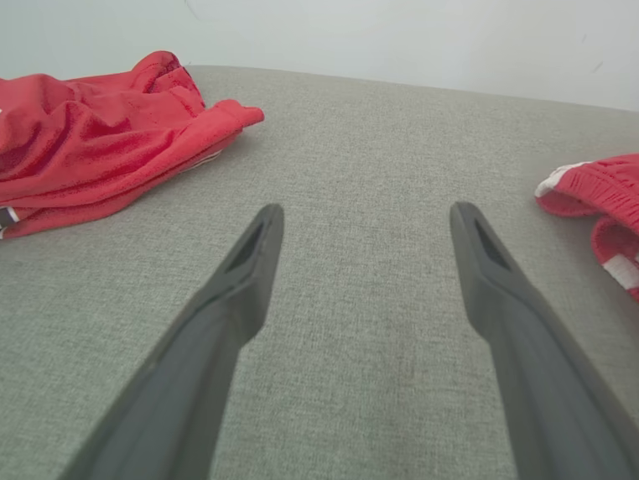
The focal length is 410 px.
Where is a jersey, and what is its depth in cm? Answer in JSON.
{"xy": [42, 137], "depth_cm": 20.8}
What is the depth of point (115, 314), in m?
0.187
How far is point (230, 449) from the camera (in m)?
0.149
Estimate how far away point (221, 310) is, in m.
0.074
